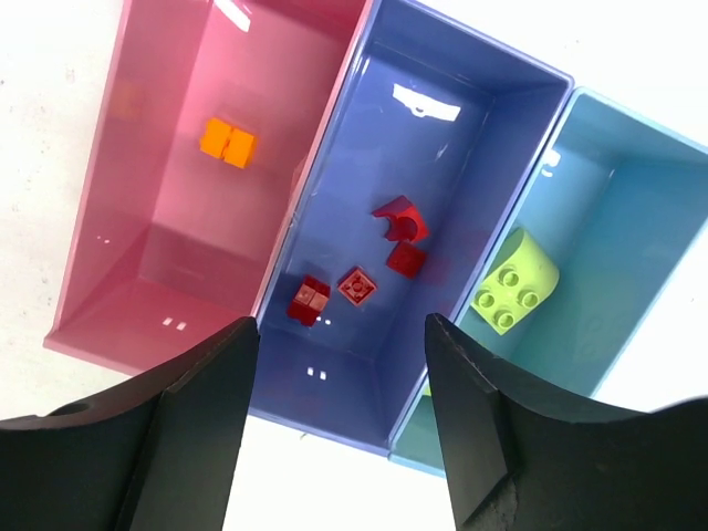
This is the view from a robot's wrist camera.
- If you covered the half of the photo that does show the orange brick at (241,143), which half would stay visible, right or left?
(A) left (B) right
- B
- Suppose the image is rotated so its left edge becomes the top edge. Would the orange brick at (241,143) be above or below the red lego at (357,287)?
(A) below (B) above
- B
- Rejecting the object shown higher in the frame, which of the orange brick at (241,143) or the red lego at (357,287) would be chosen?
(A) the orange brick (B) the red lego
- B
